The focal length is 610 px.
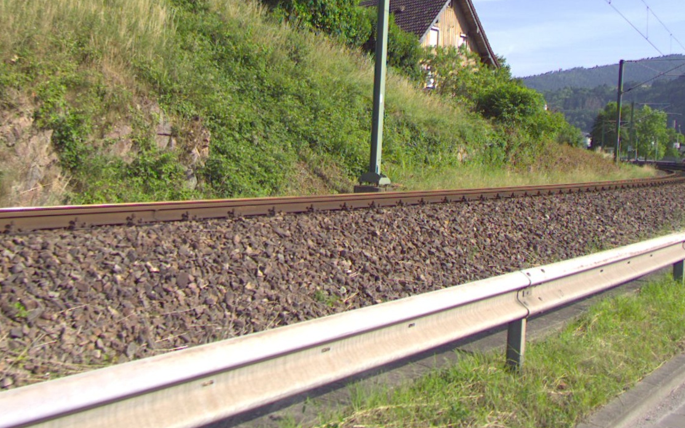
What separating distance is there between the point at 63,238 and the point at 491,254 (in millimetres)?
4918

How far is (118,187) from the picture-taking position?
10.3m

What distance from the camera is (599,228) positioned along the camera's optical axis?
1041 cm

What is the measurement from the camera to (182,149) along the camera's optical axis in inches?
458

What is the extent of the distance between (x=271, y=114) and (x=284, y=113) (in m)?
0.64

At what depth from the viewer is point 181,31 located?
49.4 feet

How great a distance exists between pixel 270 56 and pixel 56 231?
1415 centimetres

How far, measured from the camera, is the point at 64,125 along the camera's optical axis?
32.5 ft

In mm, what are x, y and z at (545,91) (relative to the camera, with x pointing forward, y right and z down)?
(33687, 10718, -6341)

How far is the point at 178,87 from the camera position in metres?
11.8

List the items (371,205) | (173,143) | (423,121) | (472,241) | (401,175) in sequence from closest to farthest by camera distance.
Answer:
(472,241)
(371,205)
(173,143)
(401,175)
(423,121)

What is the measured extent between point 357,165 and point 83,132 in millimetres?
8644

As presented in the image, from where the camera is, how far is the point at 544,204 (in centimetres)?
1015

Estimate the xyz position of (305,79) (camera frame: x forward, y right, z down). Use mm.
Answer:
(18413, -1143, -3958)

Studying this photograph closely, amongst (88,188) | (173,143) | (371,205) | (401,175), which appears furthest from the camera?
(401,175)

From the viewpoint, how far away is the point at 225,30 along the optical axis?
16539 mm

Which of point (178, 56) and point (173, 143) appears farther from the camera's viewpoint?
point (178, 56)

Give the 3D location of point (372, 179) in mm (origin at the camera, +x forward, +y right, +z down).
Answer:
(15174, 713, -825)

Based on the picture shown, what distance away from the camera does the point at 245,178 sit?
12269 mm

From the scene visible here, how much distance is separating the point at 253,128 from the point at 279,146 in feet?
3.14

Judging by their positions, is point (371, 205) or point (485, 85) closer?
point (371, 205)

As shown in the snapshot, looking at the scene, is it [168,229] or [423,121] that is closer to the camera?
[168,229]

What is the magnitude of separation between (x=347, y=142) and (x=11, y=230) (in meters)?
13.1
